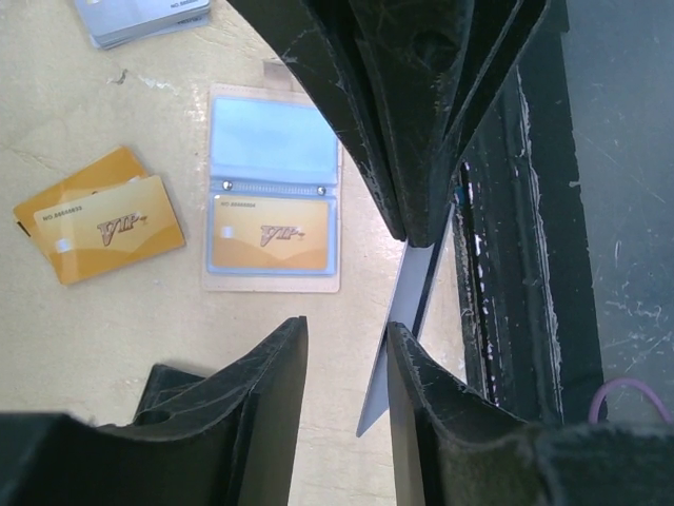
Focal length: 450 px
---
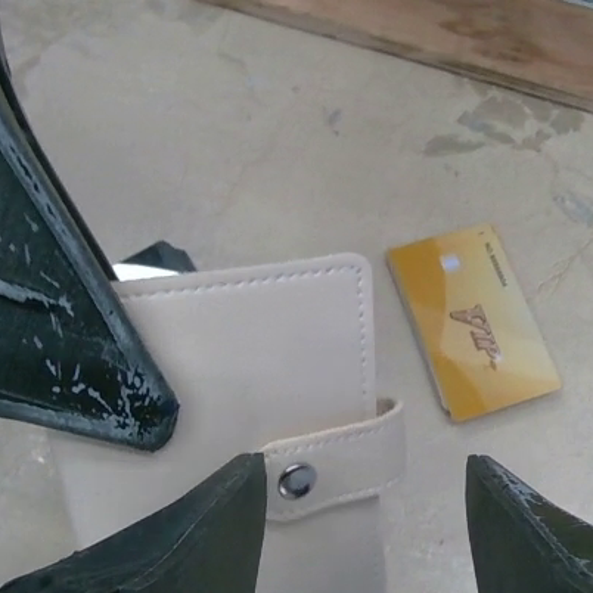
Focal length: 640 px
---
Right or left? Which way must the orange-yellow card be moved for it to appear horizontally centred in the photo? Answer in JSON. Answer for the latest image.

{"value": "left"}

